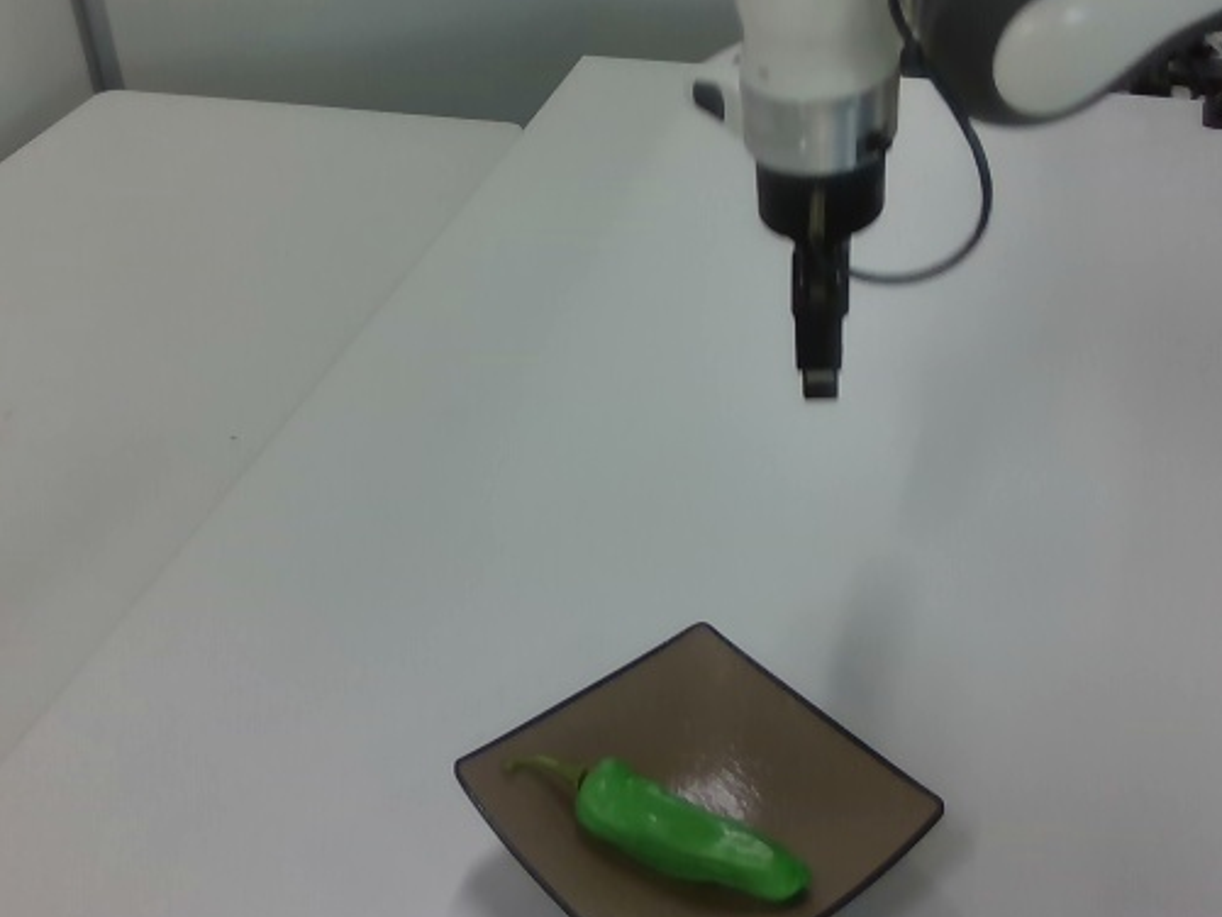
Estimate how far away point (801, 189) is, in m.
0.86
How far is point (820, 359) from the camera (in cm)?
90.2
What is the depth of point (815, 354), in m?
0.91
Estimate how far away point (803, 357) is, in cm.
90.0
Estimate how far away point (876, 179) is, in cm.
87.0
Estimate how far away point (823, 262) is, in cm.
89.2
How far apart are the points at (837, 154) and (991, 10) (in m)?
0.15
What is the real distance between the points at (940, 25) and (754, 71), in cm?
12.6
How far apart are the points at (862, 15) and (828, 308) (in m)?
0.17
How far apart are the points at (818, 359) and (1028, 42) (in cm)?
25.3
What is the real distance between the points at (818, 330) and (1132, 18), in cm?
25.4
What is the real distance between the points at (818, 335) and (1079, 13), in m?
0.25
